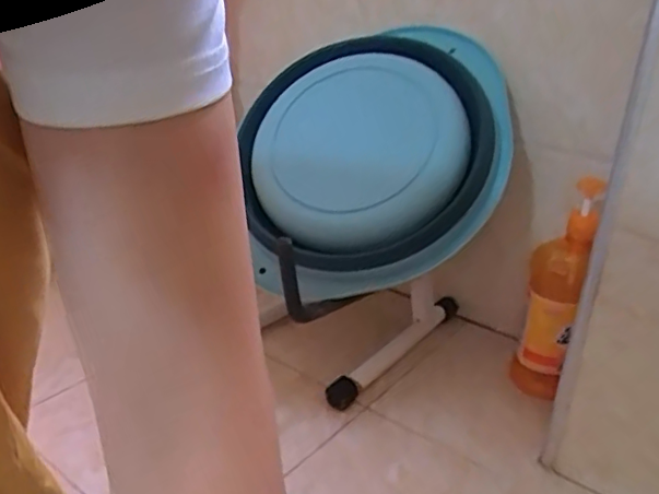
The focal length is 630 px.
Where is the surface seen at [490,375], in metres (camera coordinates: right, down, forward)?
(0.218, 0.174, 0.853)

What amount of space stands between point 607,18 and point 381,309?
482mm

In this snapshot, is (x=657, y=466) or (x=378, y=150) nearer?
(x=657, y=466)

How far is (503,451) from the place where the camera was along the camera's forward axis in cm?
70.0

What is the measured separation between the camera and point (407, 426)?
0.741m

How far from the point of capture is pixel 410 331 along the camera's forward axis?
902 millimetres

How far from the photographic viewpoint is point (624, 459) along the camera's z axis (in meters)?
0.625

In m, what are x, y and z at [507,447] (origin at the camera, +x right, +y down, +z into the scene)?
(0.201, 0.226, 0.709)

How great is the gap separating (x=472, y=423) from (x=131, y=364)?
1.980ft

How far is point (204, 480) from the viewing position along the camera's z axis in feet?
0.762

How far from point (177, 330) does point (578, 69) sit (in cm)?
67.3

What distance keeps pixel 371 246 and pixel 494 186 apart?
0.160 meters

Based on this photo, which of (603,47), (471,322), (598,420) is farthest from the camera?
(471,322)

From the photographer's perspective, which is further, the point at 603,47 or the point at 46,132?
the point at 603,47

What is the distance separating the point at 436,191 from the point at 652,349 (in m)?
0.279

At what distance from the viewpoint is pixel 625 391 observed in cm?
60.8

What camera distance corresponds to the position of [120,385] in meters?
0.231

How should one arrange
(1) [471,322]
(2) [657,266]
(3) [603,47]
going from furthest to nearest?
(1) [471,322], (3) [603,47], (2) [657,266]

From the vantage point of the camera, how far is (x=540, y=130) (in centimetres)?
81.2

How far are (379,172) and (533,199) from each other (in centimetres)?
21.9

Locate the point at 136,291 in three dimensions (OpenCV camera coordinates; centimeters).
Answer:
(-6.9, 1.6, 22.3)

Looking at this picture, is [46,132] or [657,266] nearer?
[46,132]

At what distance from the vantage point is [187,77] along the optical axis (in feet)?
0.709
